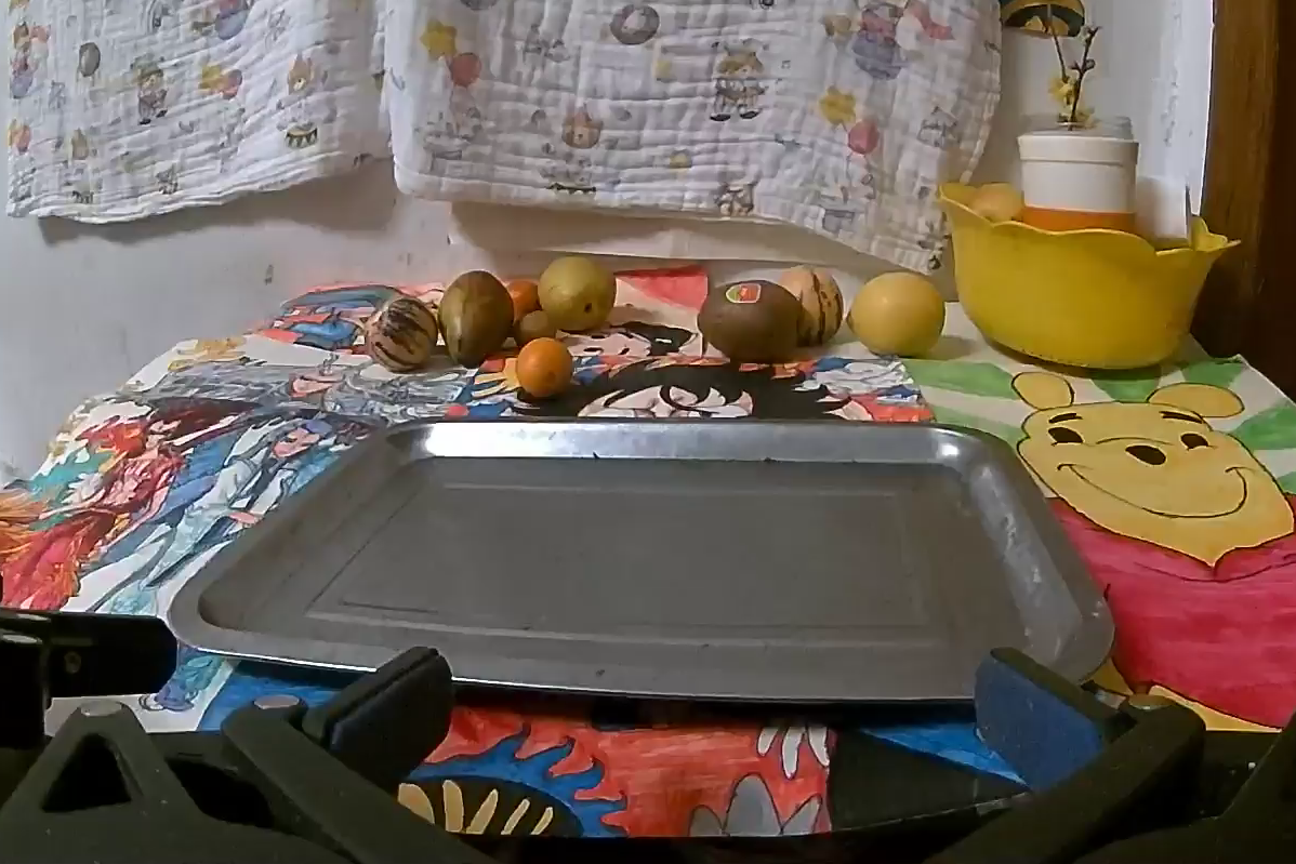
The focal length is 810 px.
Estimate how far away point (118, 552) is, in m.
0.298
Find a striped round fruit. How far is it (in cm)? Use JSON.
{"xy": [400, 332], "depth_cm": 47.3}
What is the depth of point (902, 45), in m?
0.527
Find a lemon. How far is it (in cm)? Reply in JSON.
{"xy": [899, 307], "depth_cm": 49.8}
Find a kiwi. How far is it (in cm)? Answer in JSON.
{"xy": [749, 321], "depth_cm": 48.8}
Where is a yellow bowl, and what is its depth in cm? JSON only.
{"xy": [1061, 297], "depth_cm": 45.4}
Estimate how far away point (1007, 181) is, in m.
0.592
